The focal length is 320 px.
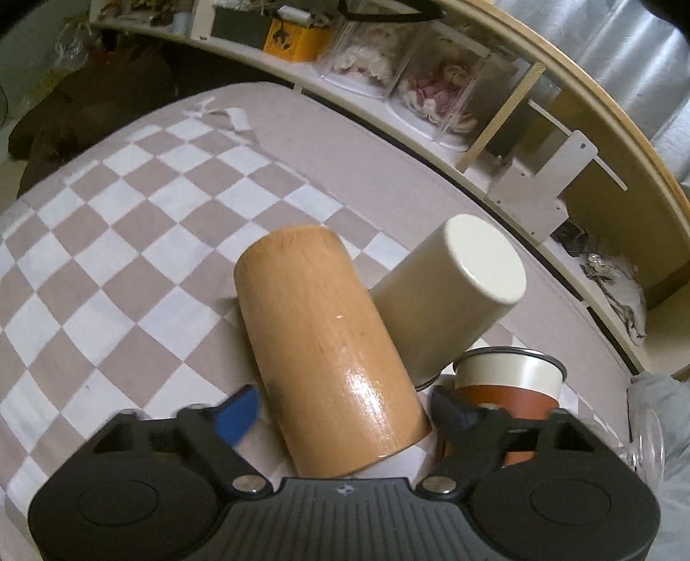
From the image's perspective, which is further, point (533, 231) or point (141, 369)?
point (533, 231)

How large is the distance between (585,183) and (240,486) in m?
0.83

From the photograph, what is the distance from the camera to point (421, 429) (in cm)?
13.5

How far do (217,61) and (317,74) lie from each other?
275 millimetres

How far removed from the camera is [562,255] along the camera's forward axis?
0.51 m

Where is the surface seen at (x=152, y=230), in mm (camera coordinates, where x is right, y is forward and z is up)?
(-144, 205, 64)

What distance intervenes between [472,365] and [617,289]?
1.979 feet

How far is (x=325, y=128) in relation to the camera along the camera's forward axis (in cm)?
44.0

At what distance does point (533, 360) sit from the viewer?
0.557ft

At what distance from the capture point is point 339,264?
0.526 feet

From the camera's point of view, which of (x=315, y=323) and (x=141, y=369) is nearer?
(x=315, y=323)

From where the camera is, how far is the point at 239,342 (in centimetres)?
19.5

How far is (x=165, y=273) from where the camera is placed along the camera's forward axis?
0.20 m

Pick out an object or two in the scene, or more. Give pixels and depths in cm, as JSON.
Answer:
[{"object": "cream cup", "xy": [448, 297], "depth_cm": 15.2}, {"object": "checkered cloth", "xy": [142, 241], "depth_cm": 19.9}, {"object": "wooden cup", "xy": [327, 345], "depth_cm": 13.8}]

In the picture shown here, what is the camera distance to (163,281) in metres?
0.19

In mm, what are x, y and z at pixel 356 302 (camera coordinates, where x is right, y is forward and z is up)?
(6, 153, 6)

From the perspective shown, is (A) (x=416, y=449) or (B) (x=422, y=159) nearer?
(A) (x=416, y=449)

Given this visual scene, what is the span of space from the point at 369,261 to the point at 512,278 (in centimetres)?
13.4
